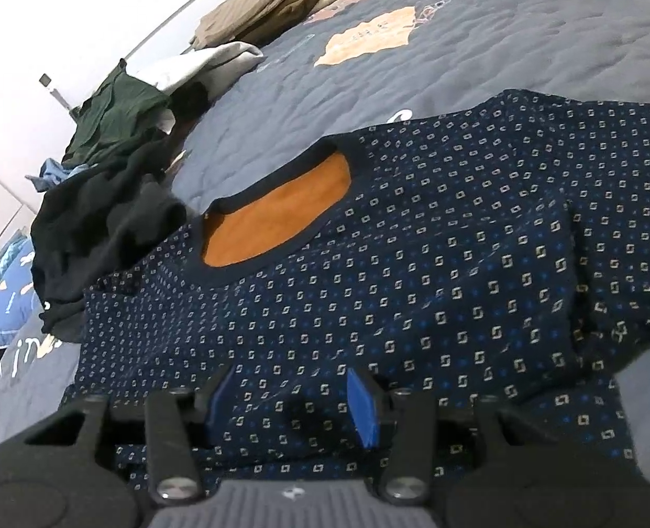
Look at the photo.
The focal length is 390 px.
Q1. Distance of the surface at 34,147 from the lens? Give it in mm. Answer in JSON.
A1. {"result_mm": 1655}

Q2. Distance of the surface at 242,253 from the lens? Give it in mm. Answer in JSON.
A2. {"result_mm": 318}

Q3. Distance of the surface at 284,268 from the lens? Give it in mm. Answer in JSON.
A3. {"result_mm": 259}

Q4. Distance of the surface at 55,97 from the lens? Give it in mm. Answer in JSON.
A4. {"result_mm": 1479}

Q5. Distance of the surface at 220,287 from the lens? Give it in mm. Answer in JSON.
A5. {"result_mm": 295}

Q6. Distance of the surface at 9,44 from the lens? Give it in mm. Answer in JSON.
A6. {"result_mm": 1225}

